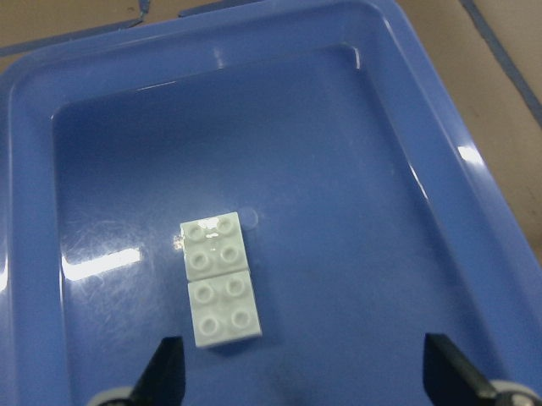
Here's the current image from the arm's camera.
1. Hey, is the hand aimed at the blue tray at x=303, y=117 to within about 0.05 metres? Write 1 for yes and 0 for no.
0
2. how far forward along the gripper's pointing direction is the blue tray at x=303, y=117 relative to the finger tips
Something like 11 centimetres.
